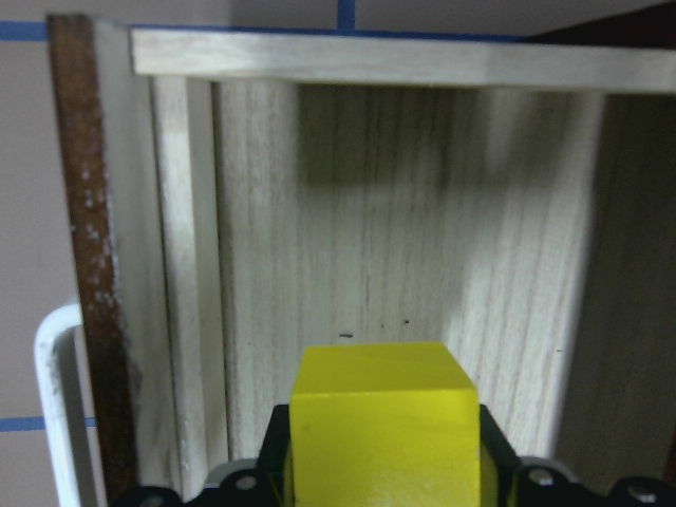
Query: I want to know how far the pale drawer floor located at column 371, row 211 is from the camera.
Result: Roughly 18.1 cm
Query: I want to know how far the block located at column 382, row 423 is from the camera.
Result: Roughly 13.4 cm
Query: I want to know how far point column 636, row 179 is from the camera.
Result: Roughly 17.5 cm
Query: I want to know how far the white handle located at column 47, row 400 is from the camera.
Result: Roughly 15.7 cm
